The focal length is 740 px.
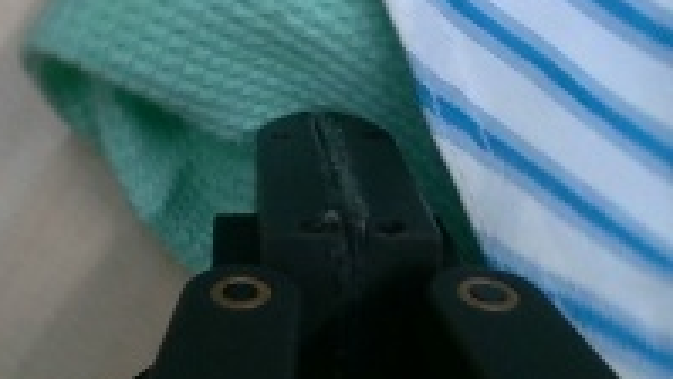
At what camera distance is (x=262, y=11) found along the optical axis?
0.287 feet

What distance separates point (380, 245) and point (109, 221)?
0.052 meters

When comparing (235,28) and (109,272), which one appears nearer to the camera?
(235,28)

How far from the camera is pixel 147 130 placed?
9.2 cm

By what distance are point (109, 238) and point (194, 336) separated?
0.051 meters

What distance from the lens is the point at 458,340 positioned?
68mm

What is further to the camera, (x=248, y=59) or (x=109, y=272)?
(x=109, y=272)

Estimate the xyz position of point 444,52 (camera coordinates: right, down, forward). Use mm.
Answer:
(14, -18, 95)

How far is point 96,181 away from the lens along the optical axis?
11.3 centimetres

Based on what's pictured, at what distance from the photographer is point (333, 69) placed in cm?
9.1

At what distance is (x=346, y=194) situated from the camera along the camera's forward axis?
3.26 inches

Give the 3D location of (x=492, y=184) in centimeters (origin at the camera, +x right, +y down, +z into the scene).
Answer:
(2.0, -0.1, 9.7)

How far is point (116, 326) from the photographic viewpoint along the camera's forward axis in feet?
0.364

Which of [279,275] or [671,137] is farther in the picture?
[671,137]

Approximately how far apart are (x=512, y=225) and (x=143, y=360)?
57mm

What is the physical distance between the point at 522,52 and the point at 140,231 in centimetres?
6.0

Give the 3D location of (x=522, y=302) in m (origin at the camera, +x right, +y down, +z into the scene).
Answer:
(0.017, 0.011, 0.073)

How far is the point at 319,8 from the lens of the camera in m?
0.088

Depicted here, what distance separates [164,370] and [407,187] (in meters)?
0.036

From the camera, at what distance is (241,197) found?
0.094 metres

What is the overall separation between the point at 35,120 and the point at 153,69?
0.037 m
